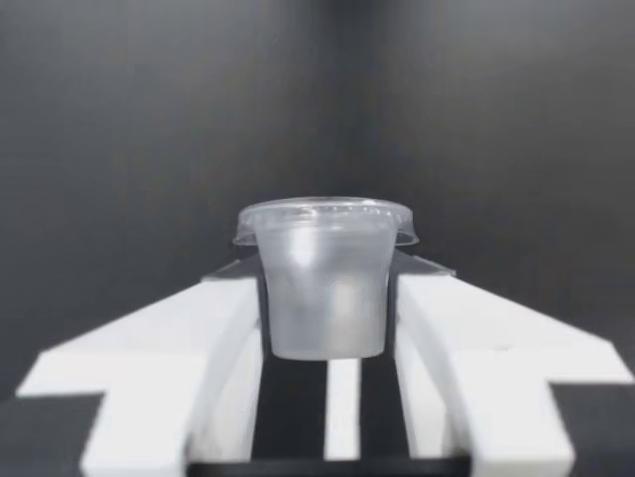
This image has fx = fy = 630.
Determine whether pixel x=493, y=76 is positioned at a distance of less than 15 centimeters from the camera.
Nope.
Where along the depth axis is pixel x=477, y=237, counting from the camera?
20.1 centimeters.
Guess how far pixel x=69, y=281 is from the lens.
19.5 centimeters.
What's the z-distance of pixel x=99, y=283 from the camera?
19.4 centimeters.
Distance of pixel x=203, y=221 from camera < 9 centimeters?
Nope.
